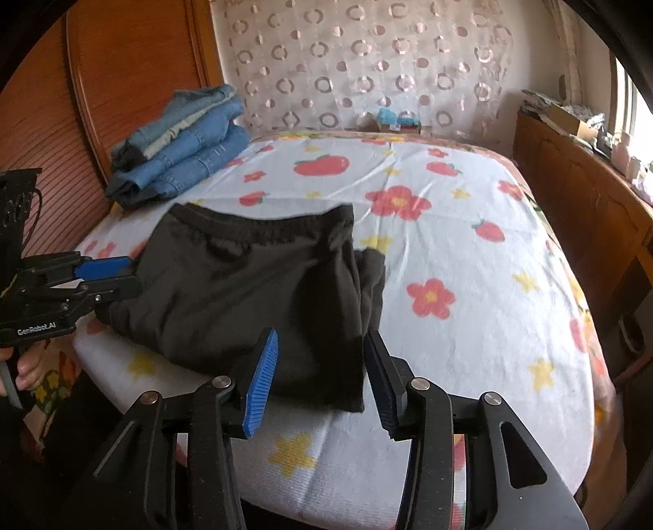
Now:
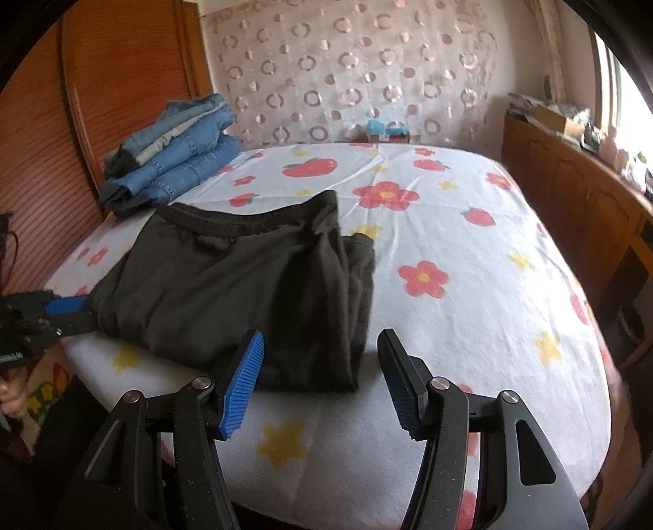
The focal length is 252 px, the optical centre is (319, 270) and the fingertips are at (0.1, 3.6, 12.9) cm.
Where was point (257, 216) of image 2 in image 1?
[271, 222]
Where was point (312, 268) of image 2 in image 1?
[327, 284]
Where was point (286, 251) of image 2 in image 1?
[301, 264]
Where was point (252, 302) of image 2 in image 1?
[266, 313]
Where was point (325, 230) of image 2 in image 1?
[339, 245]
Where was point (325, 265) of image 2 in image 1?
[340, 284]
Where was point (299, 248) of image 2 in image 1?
[314, 262]
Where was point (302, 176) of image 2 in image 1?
[313, 175]
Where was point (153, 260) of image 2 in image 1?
[165, 260]
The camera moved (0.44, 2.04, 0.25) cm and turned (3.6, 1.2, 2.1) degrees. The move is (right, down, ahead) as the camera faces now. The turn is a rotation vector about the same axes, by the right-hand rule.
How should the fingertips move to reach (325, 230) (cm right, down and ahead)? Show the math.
Match in image 1: (339, 245)
Lens distortion: small
With the camera's turn undone = (339, 245) rotated by (-3.6, -1.2, -2.1) degrees = (333, 260)
Shift in y = 260 − 230 = 30 px
Pixels from centre = 260 − 270 = -10 px
Depth = (focal length × move down − pixels from centre × move ahead) ÷ shift = (252 × 2.04 − (-10) × 0.25) ÷ 30 = (514.08 − (-2.5)) ÷ 30 = 516.58 ÷ 30 = 17.2 cm
Right of the camera = (x − centre x) × depth ÷ focal length = (325 − 319) × 17.2 ÷ 252 = 0.4 cm
Down from the camera = (y − centre y) × depth ÷ focal length = (230 − 270) × 17.2 ÷ 252 = -2.7 cm
Offset = (right, down, depth) − fingertips = (0.4, -2.7, 17.2) − (0.1, 3.6, 12.9) = (0.3, -6.3, 4.3) cm
Between the fingers? no
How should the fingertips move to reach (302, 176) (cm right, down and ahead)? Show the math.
Match in image 1: (313, 175)
Lens distortion: small
With the camera's turn undone = (313, 175) rotated by (-3.6, -1.2, -2.1) degrees = (305, 193)
Shift in y = 193 − 176 = 17 px
Pixels from centre = 193 − 270 = -77 px
Depth = (focal length × move down − pixels from centre × move ahead) ÷ shift = (252 × 2.04 − (-77) × 0.25) ÷ 17 = (514.08 − (-19.25)) ÷ 17 = 533.33 ÷ 17 = 31.4 cm
Right of the camera ≈ -2.3 cm
Down from the camera ≈ -12.4 cm
Offset = (right, down, depth) − fingertips = (-2.3, -12.4, 31.4) − (0.1, 3.6, 12.9) = (-2.4, -16.0, 18.5) cm
Between the fingers? no
